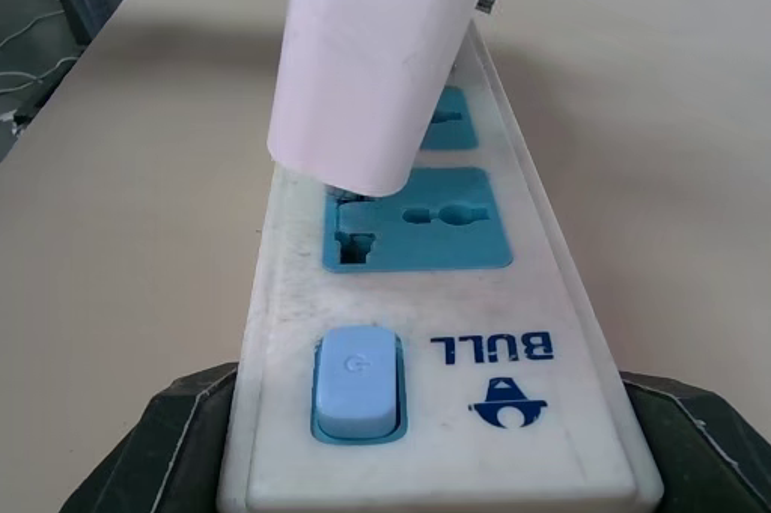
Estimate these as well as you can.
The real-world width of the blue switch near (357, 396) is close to 0.01 metres.
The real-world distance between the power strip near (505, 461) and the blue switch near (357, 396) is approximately 0.02 metres.
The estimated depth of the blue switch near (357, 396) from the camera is 0.08 metres.
